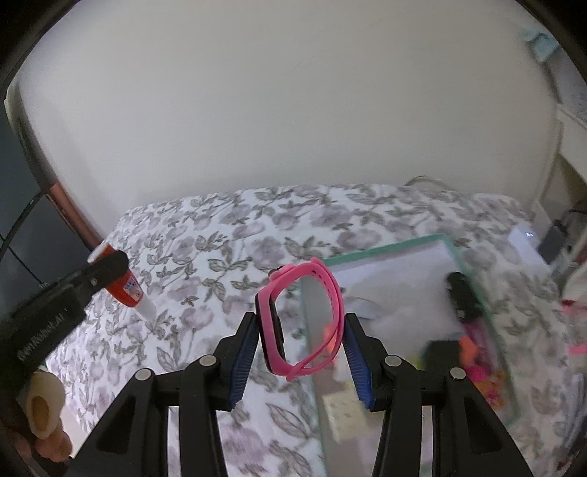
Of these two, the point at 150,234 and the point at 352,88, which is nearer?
the point at 352,88

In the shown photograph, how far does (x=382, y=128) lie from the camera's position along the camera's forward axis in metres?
0.37

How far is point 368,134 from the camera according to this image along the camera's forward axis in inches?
15.18

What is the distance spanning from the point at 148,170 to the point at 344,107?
61.6cm

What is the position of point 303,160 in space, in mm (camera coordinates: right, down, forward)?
(13, -217, 465)

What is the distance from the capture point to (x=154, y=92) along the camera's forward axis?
0.37 metres

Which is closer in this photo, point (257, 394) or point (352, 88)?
point (257, 394)

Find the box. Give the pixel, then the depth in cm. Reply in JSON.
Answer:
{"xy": [389, 253], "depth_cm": 30.9}

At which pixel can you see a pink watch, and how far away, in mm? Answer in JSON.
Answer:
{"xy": [302, 317], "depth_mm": 293}

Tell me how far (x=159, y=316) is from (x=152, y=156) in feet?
1.64

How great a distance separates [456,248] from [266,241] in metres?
0.33

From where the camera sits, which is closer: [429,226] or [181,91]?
[429,226]

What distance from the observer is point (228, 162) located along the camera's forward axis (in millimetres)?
510

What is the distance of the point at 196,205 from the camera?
54.8 cm

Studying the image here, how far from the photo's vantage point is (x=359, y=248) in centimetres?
34.3

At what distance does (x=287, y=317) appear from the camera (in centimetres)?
29.8

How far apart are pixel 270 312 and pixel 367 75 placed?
0.43 metres

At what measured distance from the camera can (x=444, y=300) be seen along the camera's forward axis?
255 mm

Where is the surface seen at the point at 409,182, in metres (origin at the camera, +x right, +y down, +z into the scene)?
(0.249, -0.169, 0.437)
